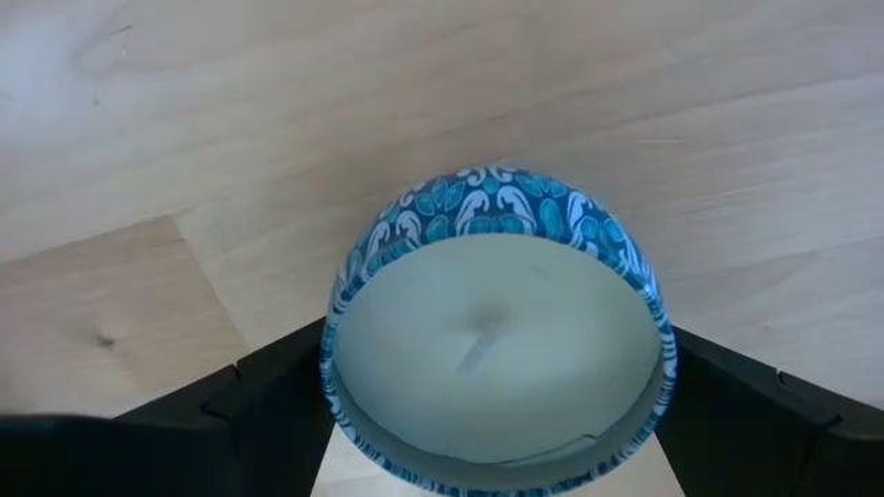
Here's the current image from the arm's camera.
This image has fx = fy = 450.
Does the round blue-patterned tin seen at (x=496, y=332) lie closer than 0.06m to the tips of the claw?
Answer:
Yes.
